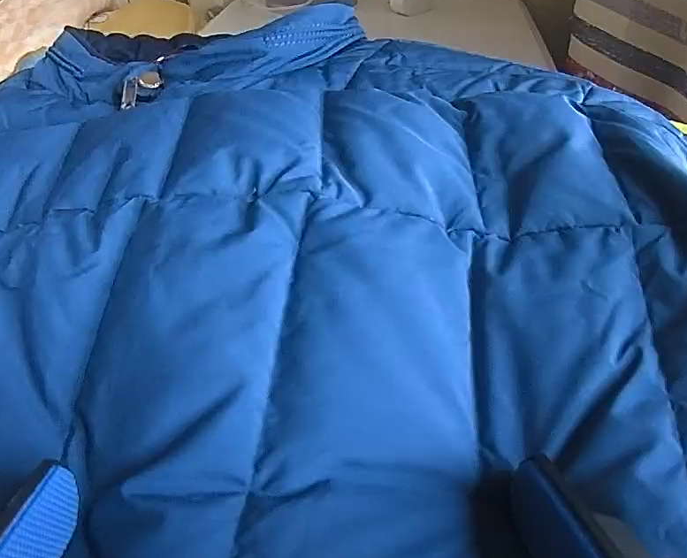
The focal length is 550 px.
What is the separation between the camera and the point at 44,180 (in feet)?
0.595

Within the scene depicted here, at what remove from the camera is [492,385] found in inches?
5.04

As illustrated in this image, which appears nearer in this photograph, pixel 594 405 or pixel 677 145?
pixel 594 405

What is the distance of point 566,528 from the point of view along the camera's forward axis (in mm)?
86

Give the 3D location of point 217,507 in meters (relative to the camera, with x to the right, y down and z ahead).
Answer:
(-0.027, 0.050, 0.110)

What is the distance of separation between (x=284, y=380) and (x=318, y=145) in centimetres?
8.4

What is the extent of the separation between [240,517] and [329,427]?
2.9 centimetres

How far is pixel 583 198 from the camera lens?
0.517 ft

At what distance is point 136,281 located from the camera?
14.4 cm

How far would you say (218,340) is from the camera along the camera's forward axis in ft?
0.434

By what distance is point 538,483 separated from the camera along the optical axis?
9.8 centimetres

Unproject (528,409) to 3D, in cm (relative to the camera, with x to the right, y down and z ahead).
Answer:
(4.4, 3.0, 12.2)

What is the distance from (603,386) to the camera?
0.122 m

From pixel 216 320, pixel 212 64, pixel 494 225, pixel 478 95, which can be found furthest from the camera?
pixel 212 64

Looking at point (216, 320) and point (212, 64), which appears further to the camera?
point (212, 64)

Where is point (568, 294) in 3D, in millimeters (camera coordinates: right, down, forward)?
(62, 4, 140)

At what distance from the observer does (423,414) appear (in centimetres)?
12.3

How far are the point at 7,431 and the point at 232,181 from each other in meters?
0.100

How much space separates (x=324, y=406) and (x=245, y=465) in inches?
0.89

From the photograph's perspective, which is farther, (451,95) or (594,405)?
(451,95)

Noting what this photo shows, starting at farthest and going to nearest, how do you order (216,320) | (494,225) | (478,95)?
(478,95) → (494,225) → (216,320)

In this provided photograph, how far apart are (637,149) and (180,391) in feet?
0.538

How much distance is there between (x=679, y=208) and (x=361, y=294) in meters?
0.105
